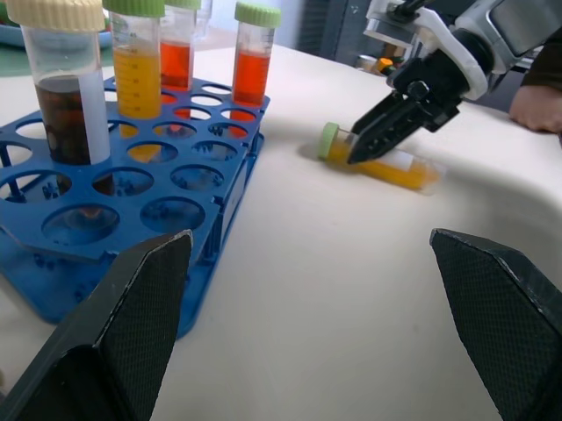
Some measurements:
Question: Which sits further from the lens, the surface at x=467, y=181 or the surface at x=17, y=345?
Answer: the surface at x=467, y=181

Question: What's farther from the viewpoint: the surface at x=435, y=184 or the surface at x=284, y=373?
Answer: the surface at x=435, y=184

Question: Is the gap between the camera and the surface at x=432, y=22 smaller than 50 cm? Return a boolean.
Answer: true

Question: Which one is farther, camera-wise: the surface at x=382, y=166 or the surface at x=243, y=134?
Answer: the surface at x=382, y=166

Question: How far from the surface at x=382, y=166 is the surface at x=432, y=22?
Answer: 11.8 cm

